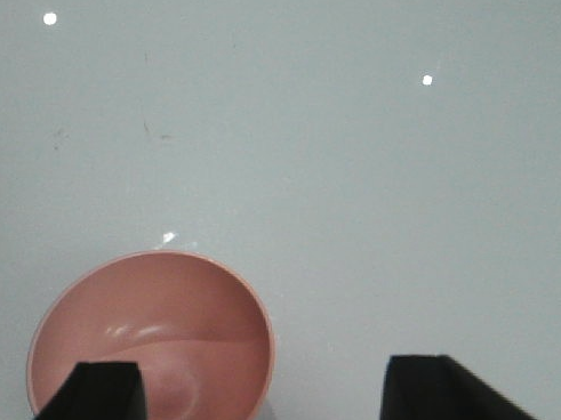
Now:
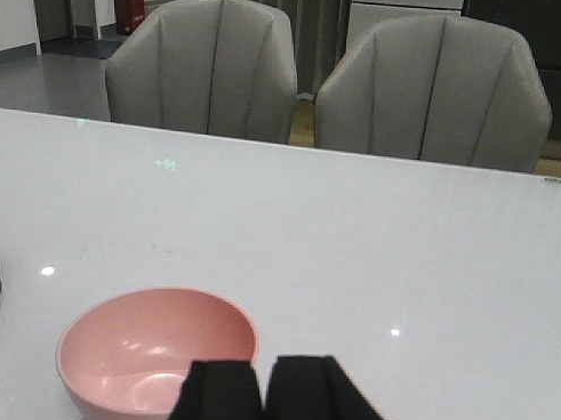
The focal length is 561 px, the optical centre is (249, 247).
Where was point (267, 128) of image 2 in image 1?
out of view
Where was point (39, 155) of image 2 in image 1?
out of view
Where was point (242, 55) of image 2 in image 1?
out of view
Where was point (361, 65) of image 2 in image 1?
out of view
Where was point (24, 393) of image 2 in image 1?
[9, 373]
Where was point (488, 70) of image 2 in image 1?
out of view
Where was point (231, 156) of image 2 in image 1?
out of view
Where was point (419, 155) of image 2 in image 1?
out of view
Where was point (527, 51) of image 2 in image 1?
out of view
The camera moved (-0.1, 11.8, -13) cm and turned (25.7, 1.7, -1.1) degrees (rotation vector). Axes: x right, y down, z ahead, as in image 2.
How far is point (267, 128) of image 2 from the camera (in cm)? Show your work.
In image 1: out of view, so can't triangulate
Depth by eye ~ 131.8 cm
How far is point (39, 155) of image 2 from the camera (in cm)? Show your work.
In image 1: out of view, so can't triangulate
Depth by eye ~ 85.0 cm
